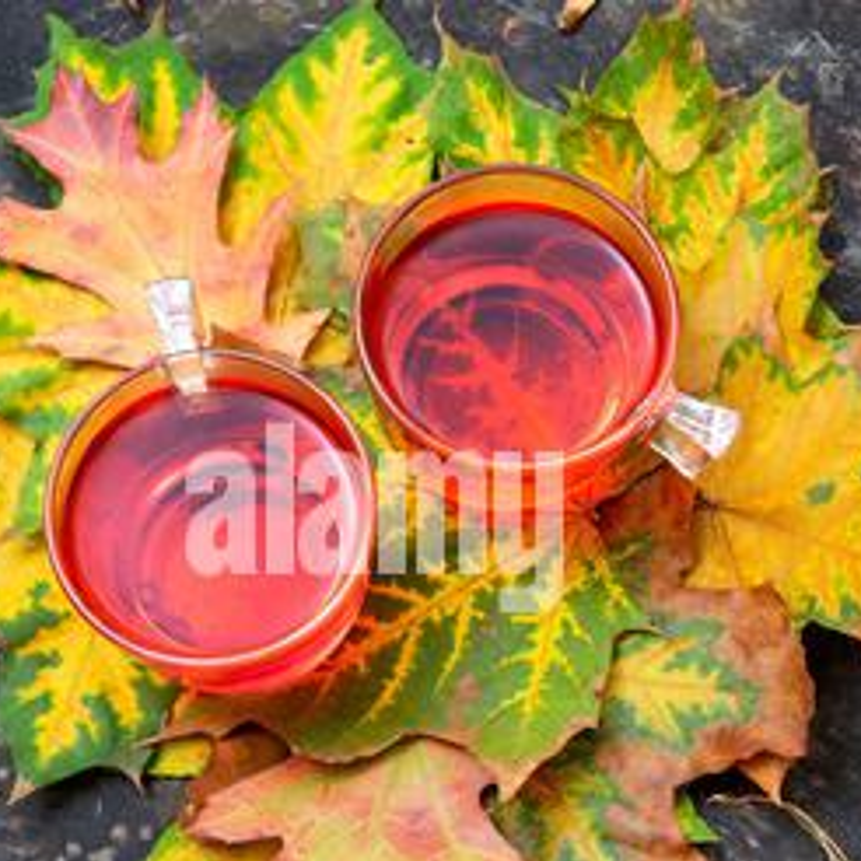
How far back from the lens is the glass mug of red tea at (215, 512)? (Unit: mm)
It's about 716 millimeters away.
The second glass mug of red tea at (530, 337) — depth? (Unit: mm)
716 millimeters from the camera.
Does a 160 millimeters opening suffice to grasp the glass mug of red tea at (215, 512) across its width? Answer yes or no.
Yes
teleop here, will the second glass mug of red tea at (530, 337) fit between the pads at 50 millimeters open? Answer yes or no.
No
